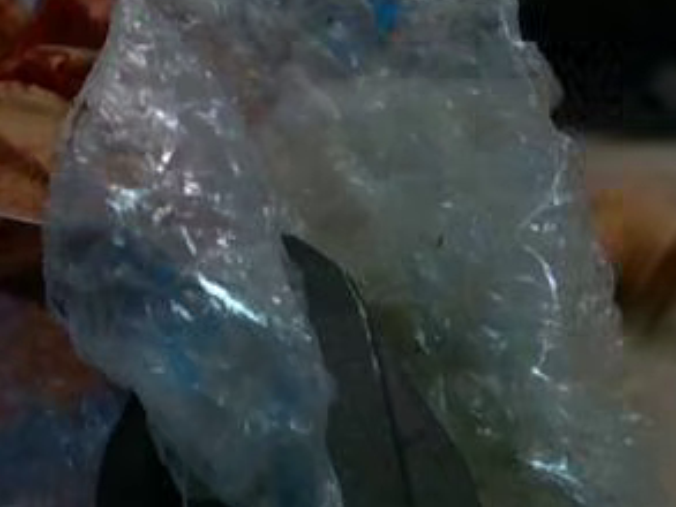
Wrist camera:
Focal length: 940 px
**Question:** i need the depth for the spot at (568,208)
(1) 0.117 m
(2) 0.069 m
**Answer:** (1) 0.117 m

**Question:** Determine whether the spot at (564,390) is positioned at a distance of less than 0.15 m from the camera.
(1) No
(2) Yes
**Answer:** (2) Yes

**Question:** Depth to the spot at (584,468), please.
(1) 0.104 m
(2) 0.218 m
**Answer:** (1) 0.104 m

**Question:** How far does the spot at (310,224) lie from the point of view of this shot?
(1) 0.113 m
(2) 0.062 m
**Answer:** (1) 0.113 m

**Question:** Distance between the spot at (310,224) and the spot at (213,100) please
(1) 0.106 m
(2) 0.016 m
(3) 0.057 m
(4) 0.031 m
**Answer:** (4) 0.031 m

